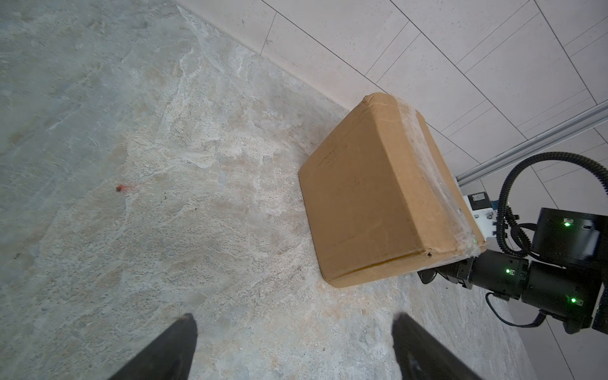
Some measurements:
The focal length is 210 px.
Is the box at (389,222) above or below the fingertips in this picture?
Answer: Above.
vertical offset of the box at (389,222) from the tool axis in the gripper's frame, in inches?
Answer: Down: 0.9 in.
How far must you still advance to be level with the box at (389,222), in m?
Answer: 0.115 m.
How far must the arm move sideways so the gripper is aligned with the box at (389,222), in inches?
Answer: Right: 3.8 in.
